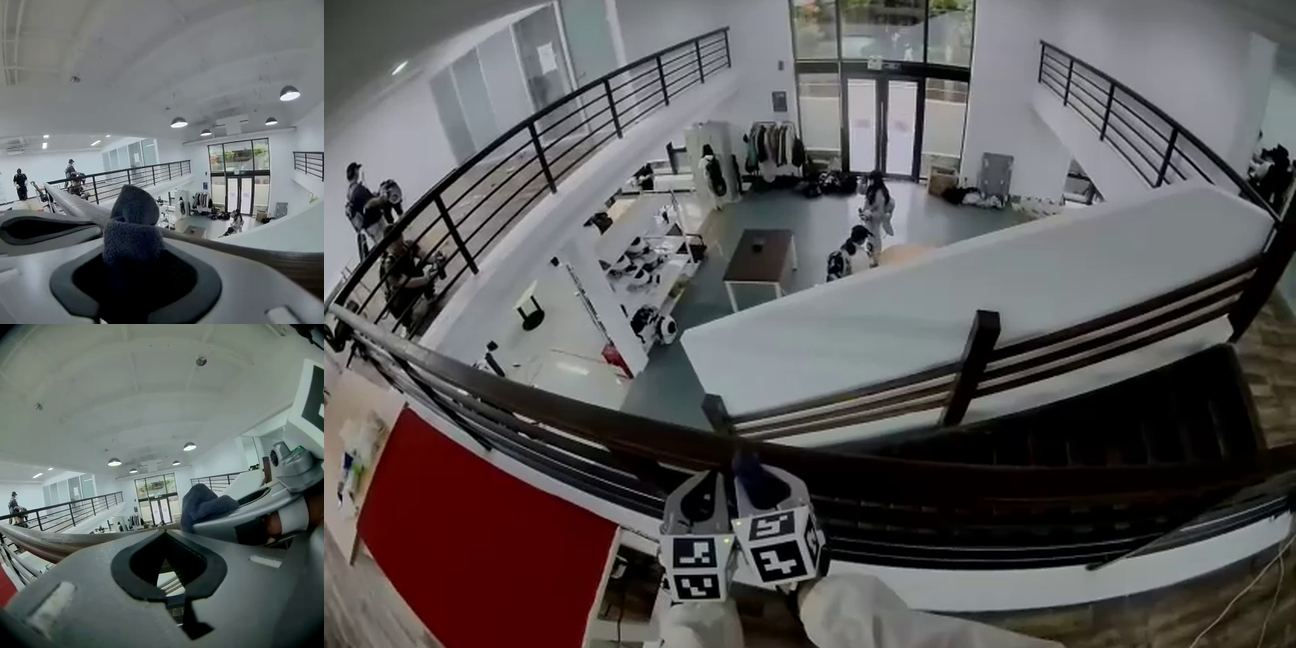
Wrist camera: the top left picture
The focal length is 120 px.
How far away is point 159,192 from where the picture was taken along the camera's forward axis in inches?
189.12

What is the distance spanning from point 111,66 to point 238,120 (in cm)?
498.0

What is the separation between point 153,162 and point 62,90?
442.9cm

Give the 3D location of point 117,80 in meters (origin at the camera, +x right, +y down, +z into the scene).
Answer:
(-1.126, -2.264, 2.953)

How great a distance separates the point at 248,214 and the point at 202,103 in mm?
6499

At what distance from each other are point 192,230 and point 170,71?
5.639 meters

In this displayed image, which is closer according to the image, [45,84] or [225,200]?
[45,84]

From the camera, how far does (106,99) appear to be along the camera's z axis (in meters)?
3.142

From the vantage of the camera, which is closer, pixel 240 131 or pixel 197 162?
pixel 240 131

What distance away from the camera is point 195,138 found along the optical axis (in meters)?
7.271

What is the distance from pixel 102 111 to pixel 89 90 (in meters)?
0.673

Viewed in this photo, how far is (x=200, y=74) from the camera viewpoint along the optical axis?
126.93 inches

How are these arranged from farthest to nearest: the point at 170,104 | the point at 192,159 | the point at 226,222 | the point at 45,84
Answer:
1. the point at 192,159
2. the point at 226,222
3. the point at 170,104
4. the point at 45,84

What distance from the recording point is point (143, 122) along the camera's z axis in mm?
4456

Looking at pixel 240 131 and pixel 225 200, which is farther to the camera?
pixel 225 200

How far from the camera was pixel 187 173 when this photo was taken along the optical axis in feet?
25.181

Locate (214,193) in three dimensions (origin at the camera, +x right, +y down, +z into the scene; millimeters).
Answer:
(3316, 1917, 7477)

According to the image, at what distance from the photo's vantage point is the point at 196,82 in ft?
11.632

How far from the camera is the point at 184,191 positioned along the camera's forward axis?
26.623 ft

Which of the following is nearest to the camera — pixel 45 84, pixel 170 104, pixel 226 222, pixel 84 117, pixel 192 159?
pixel 45 84

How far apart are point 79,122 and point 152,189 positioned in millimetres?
3253

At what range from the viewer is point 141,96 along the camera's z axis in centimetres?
394.1

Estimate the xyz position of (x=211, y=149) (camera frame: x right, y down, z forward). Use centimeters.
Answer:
(300.3, -81.4, 744.4)
